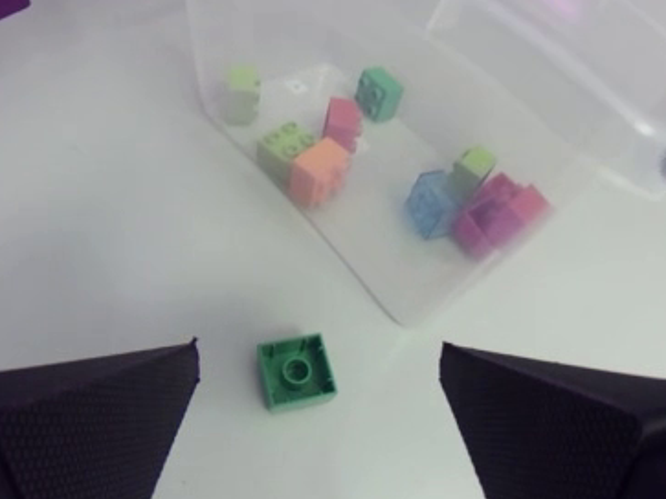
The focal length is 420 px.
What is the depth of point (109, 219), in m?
0.239
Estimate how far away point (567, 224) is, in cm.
30.5
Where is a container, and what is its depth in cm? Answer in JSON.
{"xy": [514, 72], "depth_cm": 8.5}
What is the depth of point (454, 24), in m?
0.089
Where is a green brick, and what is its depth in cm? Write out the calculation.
Location: (294, 360)
Edges: (261, 379), (329, 365)
Span in pixels = √((329 - 261)² + (379 - 365)²) = 69 px
Actual span ≈ 3.4 cm
Depth = focal length × actual span / span in pixels = 420 × 3.4 / 69 = 20.7 cm
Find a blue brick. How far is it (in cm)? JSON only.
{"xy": [433, 206], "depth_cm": 15.6}
